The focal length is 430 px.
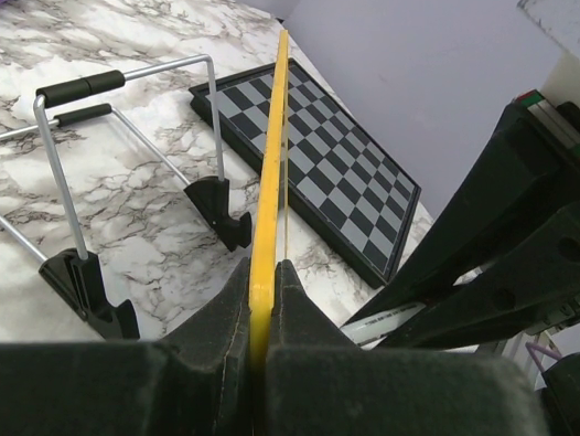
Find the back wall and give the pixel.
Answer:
(416, 45)

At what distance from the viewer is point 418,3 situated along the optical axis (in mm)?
765

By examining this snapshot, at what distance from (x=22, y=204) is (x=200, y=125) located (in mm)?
226

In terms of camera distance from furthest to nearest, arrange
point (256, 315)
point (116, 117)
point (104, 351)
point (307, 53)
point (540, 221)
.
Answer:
point (307, 53) → point (116, 117) → point (540, 221) → point (256, 315) → point (104, 351)

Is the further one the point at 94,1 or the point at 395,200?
the point at 395,200

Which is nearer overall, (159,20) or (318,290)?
(318,290)

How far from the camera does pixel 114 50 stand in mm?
461

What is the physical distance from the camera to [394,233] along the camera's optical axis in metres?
0.57

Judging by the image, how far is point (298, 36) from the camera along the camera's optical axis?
0.92 metres

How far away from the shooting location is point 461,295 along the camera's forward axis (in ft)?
0.53

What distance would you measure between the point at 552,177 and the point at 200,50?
0.54m

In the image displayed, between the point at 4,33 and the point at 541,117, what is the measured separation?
42.9cm

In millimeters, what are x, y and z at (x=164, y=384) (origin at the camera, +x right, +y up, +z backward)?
(-12, -16, -40)

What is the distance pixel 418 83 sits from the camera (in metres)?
0.79

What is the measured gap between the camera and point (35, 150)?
32.3 centimetres

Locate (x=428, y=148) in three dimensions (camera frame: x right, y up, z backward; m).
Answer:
(0.254, 0.128, -0.793)

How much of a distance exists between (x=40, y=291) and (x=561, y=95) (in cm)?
28.7

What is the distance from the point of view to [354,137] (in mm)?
696
